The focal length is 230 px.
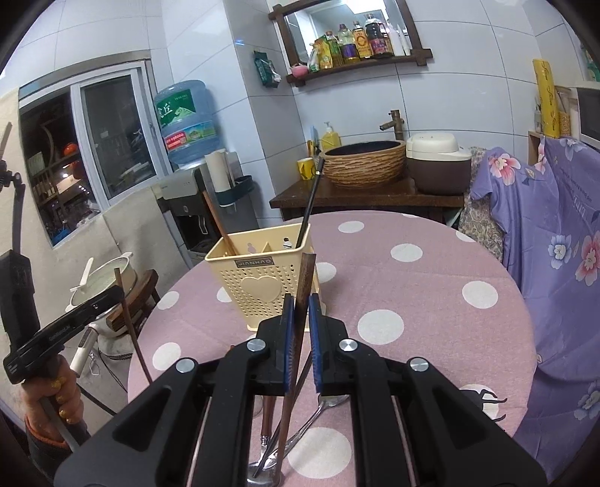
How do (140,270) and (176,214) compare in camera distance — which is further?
(176,214)

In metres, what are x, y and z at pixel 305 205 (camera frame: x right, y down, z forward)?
(0.020, -0.150, 0.939)

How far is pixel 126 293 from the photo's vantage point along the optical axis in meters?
0.559

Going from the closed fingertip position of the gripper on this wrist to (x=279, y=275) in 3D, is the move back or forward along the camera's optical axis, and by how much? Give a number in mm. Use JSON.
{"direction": "forward", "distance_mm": 161}

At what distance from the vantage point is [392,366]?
0.069m

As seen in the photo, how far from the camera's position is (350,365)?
7.1 centimetres

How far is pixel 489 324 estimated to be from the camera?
24.1 cm

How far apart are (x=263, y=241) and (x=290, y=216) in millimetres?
760

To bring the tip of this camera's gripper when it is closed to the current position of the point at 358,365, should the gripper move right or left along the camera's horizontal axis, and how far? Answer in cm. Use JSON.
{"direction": "right", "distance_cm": 1.8}

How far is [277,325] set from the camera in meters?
0.099

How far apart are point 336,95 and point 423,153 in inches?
27.09

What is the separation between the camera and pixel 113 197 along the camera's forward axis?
817mm

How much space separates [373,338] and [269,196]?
2.950 feet

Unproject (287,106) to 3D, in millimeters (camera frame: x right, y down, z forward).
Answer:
(-69, -735, 1093)

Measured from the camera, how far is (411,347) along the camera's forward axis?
266 millimetres

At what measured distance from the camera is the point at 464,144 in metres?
0.858

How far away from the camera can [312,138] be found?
1178mm

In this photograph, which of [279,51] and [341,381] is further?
[279,51]

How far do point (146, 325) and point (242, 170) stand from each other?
0.853 metres

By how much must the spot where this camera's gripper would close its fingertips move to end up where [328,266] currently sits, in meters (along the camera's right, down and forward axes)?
(0.058, 0.016, 0.354)

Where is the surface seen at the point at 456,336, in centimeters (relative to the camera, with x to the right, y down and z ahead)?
(22.2, 13.5, 25.3)

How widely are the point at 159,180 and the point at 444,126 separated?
1.441 m

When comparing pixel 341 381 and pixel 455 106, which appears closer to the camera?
pixel 341 381

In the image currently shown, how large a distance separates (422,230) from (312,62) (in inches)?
38.87

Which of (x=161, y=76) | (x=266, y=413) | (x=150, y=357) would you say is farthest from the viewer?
(x=161, y=76)

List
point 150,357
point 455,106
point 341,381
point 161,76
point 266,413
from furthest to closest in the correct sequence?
1. point 161,76
2. point 455,106
3. point 150,357
4. point 266,413
5. point 341,381

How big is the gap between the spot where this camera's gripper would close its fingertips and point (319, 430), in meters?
0.196
